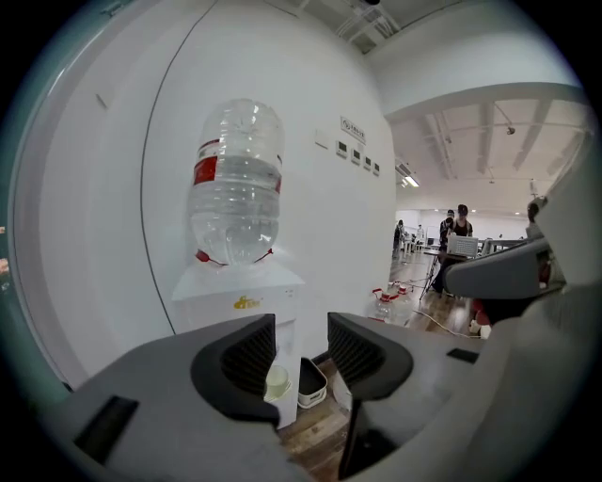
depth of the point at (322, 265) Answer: From the viewpoint of this photo, the point at (322, 265) is 77.3 centimeters away.
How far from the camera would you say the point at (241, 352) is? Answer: Along the camera's viewing axis, the point at (241, 352) is 6.2 centimeters out.
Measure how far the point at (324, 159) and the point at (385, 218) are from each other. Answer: The segment joining the point at (324, 159) and the point at (385, 218) has a length of 78.1 centimeters.
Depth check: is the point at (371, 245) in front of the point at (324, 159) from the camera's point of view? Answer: No
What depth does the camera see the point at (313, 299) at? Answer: Along the camera's viewing axis, the point at (313, 299) is 76.7 centimeters out.
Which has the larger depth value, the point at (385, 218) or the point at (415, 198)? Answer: Between the point at (385, 218) and the point at (415, 198), the object deeper in the scene is the point at (415, 198).
